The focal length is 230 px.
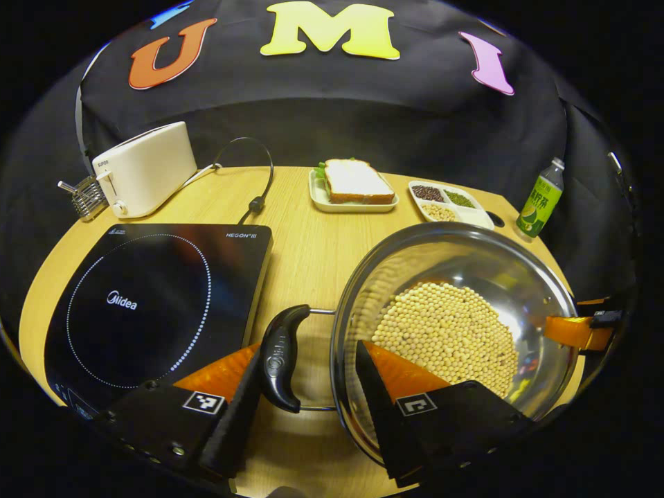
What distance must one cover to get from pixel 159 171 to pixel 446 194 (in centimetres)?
53.1

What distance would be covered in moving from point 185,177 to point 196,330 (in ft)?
1.342

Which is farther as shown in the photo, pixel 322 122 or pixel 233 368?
pixel 322 122

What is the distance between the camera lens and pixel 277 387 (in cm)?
9.0

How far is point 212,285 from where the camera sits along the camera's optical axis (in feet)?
0.519

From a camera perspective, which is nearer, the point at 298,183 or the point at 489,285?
the point at 489,285

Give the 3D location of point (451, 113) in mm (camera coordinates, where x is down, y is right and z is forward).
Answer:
(-393, 311, 400)

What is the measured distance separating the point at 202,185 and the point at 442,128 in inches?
23.22

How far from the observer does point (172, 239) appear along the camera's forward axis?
0.630ft

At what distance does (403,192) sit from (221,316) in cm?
37.1

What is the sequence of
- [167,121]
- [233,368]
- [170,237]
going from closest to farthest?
[233,368]
[170,237]
[167,121]

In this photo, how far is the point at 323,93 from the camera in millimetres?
388

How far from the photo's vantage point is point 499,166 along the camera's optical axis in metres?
0.475

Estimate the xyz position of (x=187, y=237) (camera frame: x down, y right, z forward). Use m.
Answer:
(-0.014, -0.151, 0.196)

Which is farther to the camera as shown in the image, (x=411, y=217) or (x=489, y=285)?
(x=411, y=217)

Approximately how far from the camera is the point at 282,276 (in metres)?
0.228

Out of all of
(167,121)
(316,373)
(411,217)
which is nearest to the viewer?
(316,373)

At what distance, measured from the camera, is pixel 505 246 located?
0.180m

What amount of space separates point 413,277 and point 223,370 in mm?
176

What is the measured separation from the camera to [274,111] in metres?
0.412

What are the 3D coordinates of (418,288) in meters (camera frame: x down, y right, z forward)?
(0.043, 0.084, 0.199)

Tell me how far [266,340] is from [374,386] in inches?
2.61

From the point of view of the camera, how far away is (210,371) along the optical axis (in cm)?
8.7
